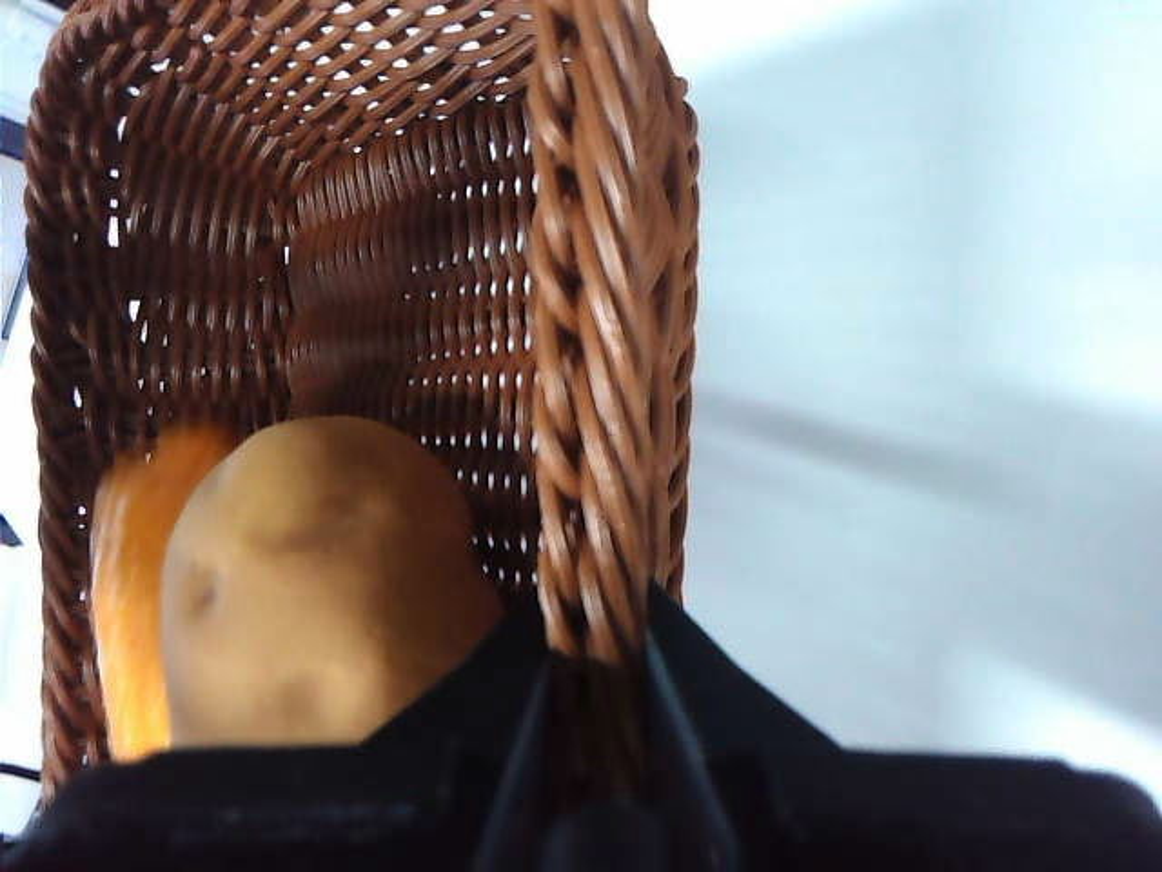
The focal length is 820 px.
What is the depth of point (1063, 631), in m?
0.203
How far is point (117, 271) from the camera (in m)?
0.228
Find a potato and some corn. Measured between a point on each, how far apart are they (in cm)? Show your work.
Potato: pixel (318, 580), depth ≈ 15.0 cm
Corn: pixel (144, 565), depth ≈ 18.3 cm
Difference in the image plane ≈ 5.0 cm
Depth difference = 18.3 − 15.0 = 3.3 cm
Straight-line distance = √(difference in the image plane² + depth difference²) = √(5.0² + 3.3²) = 6.0 cm
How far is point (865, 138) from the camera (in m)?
0.265
